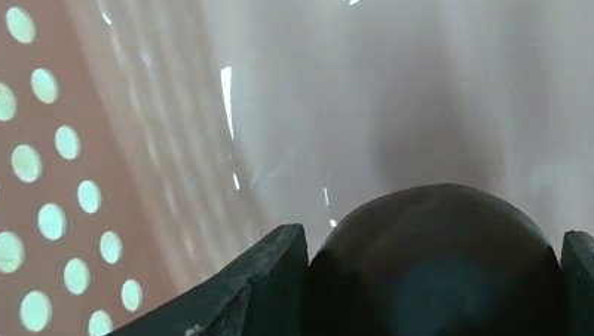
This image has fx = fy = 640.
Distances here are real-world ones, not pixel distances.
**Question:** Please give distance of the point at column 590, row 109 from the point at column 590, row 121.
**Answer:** Close to 0.3 centimeters.

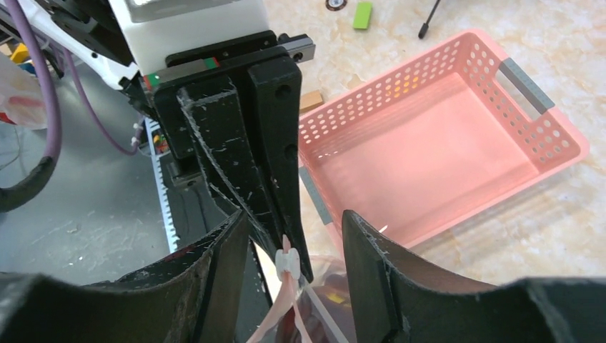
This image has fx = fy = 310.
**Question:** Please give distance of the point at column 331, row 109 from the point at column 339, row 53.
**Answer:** Close to 16.6 centimeters.

